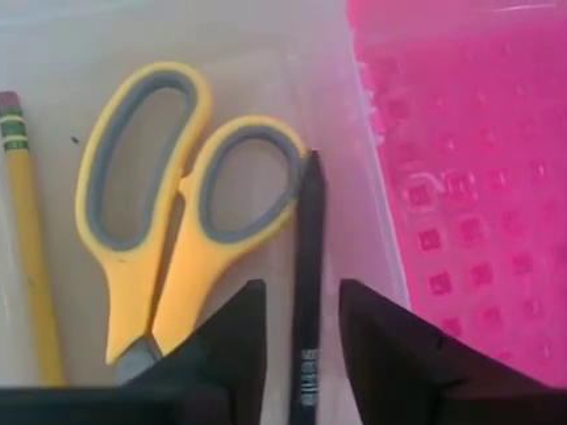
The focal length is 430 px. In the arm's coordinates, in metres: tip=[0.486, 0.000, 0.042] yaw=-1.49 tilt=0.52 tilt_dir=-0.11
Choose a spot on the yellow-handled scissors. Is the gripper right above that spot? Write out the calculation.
Yellow-handled scissors: at (211, 248)
Spot straight below the gripper: (275, 306)
Offset right in the picture ≈ -0.023 m
Offset up in the picture ≈ 0.019 m
Picture right, in the arm's axes = (cos(yaw), sin(yaw)) = (cos(-1.49), sin(-1.49)) = (0.081, -0.997)
Picture up, in the arm's axes = (-sin(yaw), cos(yaw)) = (0.997, 0.081)
Move = offset right × picture right + offset up × picture up = -0.023 × (0.081, -0.997) + 0.019 × (0.997, 0.081) = (0.017, 0.024) m
Goal = tip + move = (0.486, 0.000) + (0.017, 0.024) = (0.503, 0.024) m
Length of the move = √(0.017² + 0.024²) = 0.029 m
Lined up (within 0.02 m)? 0.029 ≥ 0.02, so no
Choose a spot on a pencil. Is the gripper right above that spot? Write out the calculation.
Pencil: at (12, 123)
Spot straight below the gripper: (275, 306)
Offset right in the picture ≈ -0.089 m
Offset up in the picture ≈ 0.060 m
Picture right, in the arm's axes = (cos(yaw), sin(yaw)) = (cos(-1.49), sin(-1.49)) = (0.081, -0.997)
Picture up, in the arm's axes = (-sin(yaw), cos(yaw)) = (0.997, 0.081)
Move = offset right × picture right + offset up × picture up = -0.089 × (0.081, -0.997) + 0.060 × (0.997, 0.081) = (0.053, 0.094) m
Goal = tip + move = (0.486, 0.000) + (0.053, 0.094) = (0.539, 0.094) m
Length of the move = √(0.053² + 0.094²) = 0.108 m
Lined up (within 0.02 m)? 0.108 ≥ 0.02, so no
